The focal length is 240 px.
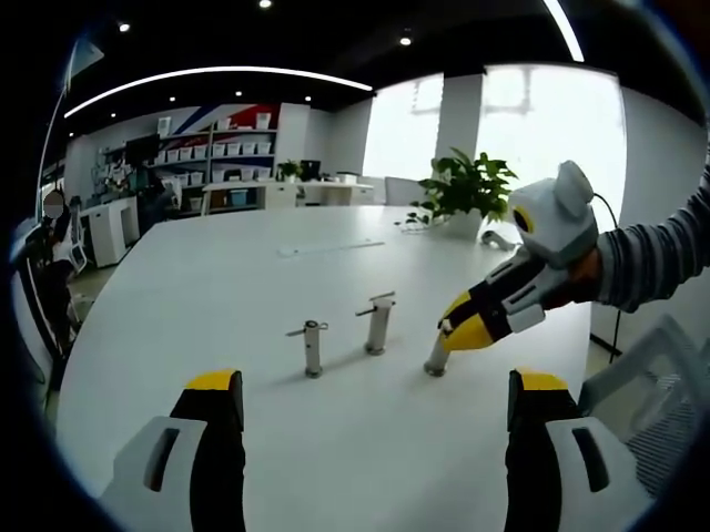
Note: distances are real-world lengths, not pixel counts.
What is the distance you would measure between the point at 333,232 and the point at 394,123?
3738 mm

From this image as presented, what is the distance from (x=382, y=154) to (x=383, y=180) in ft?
1.653

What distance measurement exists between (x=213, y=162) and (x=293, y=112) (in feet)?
7.222

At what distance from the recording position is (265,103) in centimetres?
401.9

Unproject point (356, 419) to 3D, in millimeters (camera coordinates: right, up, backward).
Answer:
(-12, -128, -175)

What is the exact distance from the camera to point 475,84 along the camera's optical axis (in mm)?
2045

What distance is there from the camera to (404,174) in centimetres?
351.8

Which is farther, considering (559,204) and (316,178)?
(316,178)

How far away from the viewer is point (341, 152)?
4871mm

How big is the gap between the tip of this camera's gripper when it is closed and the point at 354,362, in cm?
13.2

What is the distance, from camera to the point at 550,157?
1662 mm

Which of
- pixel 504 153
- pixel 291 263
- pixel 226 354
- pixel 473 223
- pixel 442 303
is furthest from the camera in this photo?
pixel 504 153

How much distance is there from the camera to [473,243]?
0.825 meters

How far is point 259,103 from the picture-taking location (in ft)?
12.933

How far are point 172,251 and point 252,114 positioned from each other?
5451 millimetres

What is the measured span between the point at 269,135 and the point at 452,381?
18.578 ft

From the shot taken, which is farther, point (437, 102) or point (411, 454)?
point (437, 102)

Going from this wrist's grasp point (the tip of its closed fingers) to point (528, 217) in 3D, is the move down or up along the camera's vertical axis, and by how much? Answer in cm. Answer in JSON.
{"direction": "up", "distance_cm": 10.2}

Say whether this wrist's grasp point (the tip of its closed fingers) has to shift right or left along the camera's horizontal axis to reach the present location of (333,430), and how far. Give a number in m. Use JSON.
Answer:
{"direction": "left", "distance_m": 0.034}

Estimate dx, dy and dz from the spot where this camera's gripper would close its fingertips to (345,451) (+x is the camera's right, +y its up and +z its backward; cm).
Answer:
(-2.3, -8.2, -2.8)

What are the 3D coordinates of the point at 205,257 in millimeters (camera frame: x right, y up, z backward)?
(-371, 32, -437)

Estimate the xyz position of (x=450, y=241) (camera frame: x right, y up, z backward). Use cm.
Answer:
(29.0, 11.1, -80.7)

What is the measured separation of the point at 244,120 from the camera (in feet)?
12.928

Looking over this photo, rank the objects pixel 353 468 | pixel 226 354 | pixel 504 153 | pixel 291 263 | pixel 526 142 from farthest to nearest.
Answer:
pixel 504 153 > pixel 526 142 > pixel 291 263 > pixel 226 354 > pixel 353 468

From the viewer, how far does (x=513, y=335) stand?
0.307m

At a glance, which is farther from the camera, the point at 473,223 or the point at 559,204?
the point at 473,223

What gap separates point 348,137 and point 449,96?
2736 millimetres
